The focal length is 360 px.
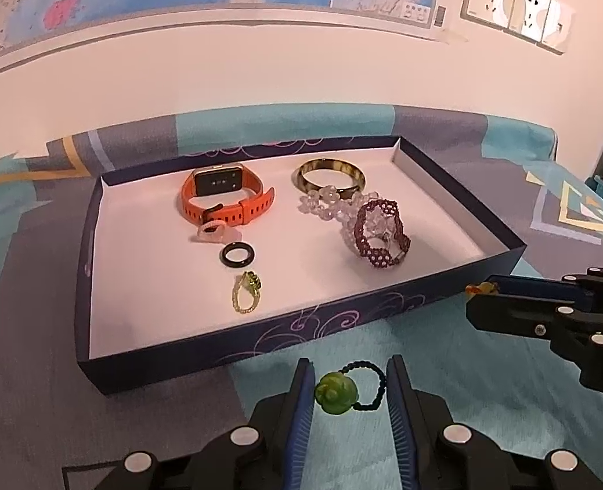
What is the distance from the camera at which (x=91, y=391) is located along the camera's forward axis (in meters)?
0.157

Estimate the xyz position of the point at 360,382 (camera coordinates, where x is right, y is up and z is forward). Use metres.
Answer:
(0.030, -0.072, 0.176)

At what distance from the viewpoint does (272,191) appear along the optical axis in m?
0.279

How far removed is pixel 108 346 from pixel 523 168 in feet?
1.674

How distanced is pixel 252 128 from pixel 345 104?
0.115m

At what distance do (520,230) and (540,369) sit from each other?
165mm

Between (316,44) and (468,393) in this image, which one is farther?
(316,44)

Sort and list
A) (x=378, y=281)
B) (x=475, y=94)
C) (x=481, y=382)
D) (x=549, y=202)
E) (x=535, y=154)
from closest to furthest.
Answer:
(x=481, y=382)
(x=378, y=281)
(x=549, y=202)
(x=475, y=94)
(x=535, y=154)

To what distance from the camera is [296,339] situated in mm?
187

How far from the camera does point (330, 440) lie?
5.91 inches

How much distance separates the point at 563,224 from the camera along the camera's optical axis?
0.318m

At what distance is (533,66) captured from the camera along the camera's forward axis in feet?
1.437

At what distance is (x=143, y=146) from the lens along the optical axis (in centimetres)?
32.6

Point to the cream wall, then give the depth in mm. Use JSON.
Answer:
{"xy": [230, 70], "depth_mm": 335}

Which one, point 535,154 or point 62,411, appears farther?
point 535,154

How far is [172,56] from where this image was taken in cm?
30.4

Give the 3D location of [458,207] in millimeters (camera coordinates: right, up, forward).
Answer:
(138, 35, 295)

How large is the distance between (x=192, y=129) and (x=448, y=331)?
0.298 metres
